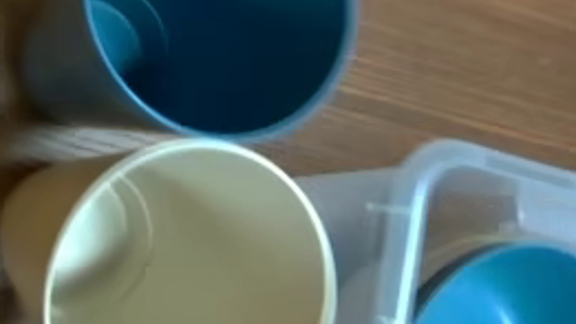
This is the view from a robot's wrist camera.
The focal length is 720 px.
Relative to the surface at (248, 175), the surface at (190, 45) is further back by 10 centimetres.
From the lens, the surface at (261, 69) is about 28 centimetres away.
The vector from the surface at (261, 69) to the surface at (148, 49) has a length of 11 centimetres.
The range from the camera to the surface at (148, 49) is 36 centimetres.
The estimated depth of the surface at (5, 148) from the camera is 34 centimetres.
The actual distance between the surface at (312, 234) and the surface at (5, 148) is close to 18 centimetres.
Seen from the camera, the surface at (113, 296) lies at a depth of 37 centimetres.
From the lens, the surface at (312, 234) is about 23 centimetres away.
